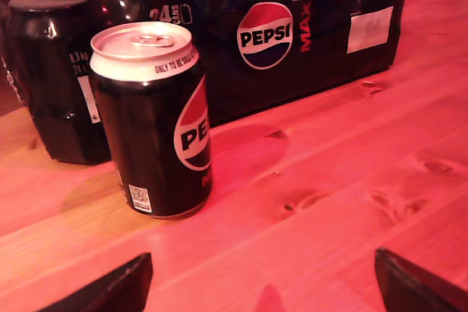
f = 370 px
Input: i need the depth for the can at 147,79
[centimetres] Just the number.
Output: 19.1
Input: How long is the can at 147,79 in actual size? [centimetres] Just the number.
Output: 12.4
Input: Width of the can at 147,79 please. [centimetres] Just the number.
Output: 6.0
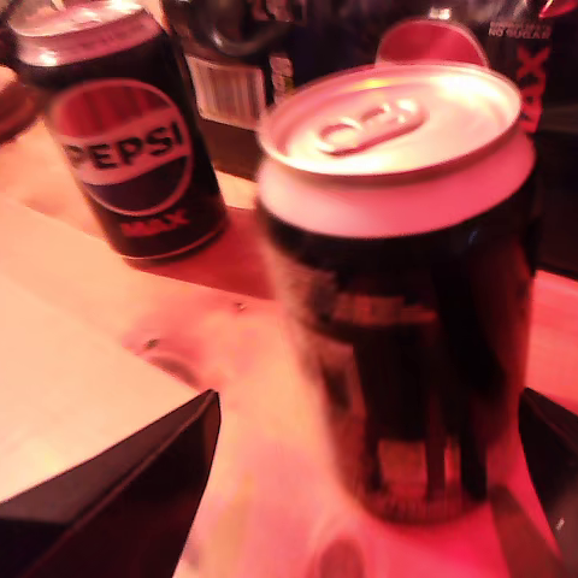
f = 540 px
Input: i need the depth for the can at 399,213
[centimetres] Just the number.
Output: 9.9
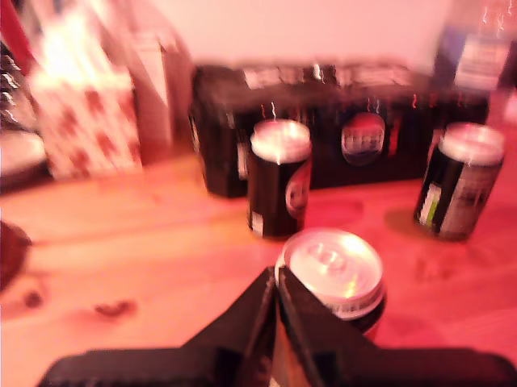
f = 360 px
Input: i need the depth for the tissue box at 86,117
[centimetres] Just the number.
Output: 46.1
